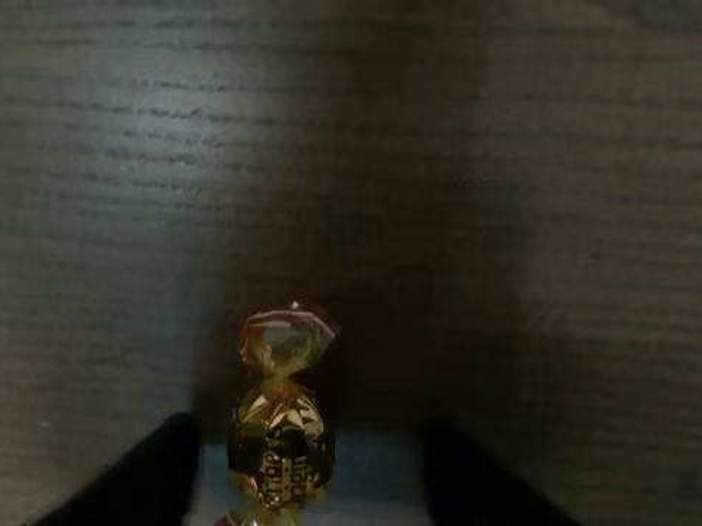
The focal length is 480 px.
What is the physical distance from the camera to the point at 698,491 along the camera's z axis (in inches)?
4.21

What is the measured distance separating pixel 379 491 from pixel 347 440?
28 millimetres

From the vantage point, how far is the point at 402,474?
0.070m

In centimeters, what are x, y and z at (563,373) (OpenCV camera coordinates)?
(4.2, 2.2, 9.9)

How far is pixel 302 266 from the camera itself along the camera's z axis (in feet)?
0.300

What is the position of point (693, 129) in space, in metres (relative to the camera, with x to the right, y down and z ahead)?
(0.059, -0.023, 0.087)

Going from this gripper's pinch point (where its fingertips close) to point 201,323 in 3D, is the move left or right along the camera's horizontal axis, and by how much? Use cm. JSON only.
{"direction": "left", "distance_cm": 2.3}

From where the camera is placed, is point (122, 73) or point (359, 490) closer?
point (122, 73)

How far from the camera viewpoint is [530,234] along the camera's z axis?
92 mm

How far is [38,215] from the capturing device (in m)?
0.088

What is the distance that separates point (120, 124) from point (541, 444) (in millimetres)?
105

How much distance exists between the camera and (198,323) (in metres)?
0.095

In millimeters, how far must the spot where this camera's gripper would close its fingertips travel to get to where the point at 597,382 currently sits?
57

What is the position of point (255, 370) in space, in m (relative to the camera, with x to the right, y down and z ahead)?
(-0.018, 0.020, 0.087)

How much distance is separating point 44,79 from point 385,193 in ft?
0.212

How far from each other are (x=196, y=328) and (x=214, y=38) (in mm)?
54

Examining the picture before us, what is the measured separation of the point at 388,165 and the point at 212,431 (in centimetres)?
6.6

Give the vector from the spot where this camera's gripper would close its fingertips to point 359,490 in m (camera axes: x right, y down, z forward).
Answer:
(0.009, 0.018, 0.006)

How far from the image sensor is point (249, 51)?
8.2 centimetres

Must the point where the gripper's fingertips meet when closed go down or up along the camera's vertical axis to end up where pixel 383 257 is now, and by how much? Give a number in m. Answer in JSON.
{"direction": "up", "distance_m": 0.032}

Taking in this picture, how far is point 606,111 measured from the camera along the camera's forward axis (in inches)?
3.39

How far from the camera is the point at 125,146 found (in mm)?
85
